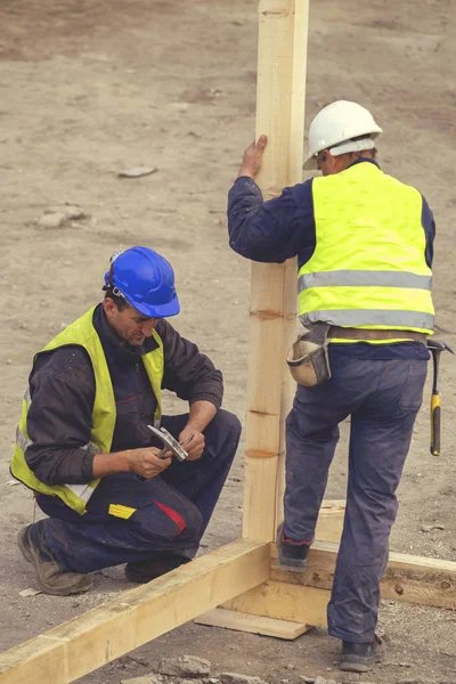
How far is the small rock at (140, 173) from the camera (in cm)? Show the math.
Endpoints: (117, 175), (157, 169)
Real size ≈ 38.3 cm
Apparent size = √((157 - 117)² + (175 - 169)²) = 40 px
Focal length ≈ 2520 px
Distance = focal length × real size / apparent size = 2520 × 38.3 / 40 = 2412.9 cm
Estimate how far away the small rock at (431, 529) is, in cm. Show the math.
Endpoints: (420, 529), (444, 527)
Real size ≈ 11.3 cm
Apparent size = √((444 - 420)² + (529 - 527)²) = 24 px
Distance = focal length × real size / apparent size = 2520 × 11.3 / 24 = 1186.5 cm
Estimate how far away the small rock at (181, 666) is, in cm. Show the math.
Endpoints: (158, 665), (211, 667)
Real size ≈ 18.4 cm
Apparent size = √((211 - 158)² + (667 - 665)²) = 53 px
Distance = focal length × real size / apparent size = 2520 × 18.4 / 53 = 874.9 cm
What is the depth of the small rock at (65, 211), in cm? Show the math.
Endpoints: (47, 208), (86, 215)
Real size ≈ 34.1 cm
Apparent size = √((86 - 47)² + (215 - 208)²) = 40 px
Distance = focal length × real size / apparent size = 2520 × 34.1 / 40 = 2148.3 cm
